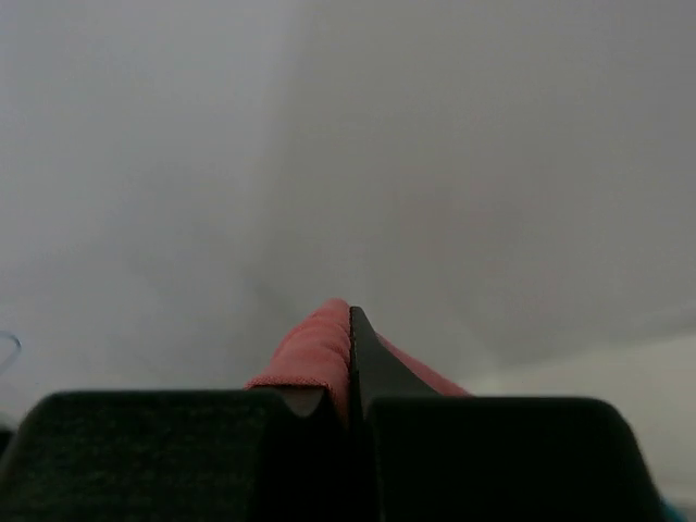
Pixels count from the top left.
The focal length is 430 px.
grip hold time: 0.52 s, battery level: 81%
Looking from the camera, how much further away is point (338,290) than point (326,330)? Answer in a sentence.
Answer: Behind point (326,330), at a greater camera distance, sits point (338,290), by 39.5 centimetres.
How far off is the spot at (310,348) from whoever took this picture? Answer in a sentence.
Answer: The camera sees the spot at (310,348) at a depth of 10.5 centimetres.
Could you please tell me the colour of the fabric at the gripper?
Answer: Pinkish red
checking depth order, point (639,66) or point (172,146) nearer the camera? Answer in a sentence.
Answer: Of point (172,146) and point (639,66), the one nearer the lens is point (639,66).
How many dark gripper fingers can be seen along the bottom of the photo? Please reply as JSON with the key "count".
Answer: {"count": 2}
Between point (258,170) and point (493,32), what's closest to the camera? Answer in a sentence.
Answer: Of point (258,170) and point (493,32), the lower depth value goes to point (493,32).
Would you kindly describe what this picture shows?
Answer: A dark two-fingered gripper has a piece of reddish-pink cloth at its tips, in front of a plain, pale, dimly lit background.
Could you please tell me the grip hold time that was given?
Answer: 0.52 s
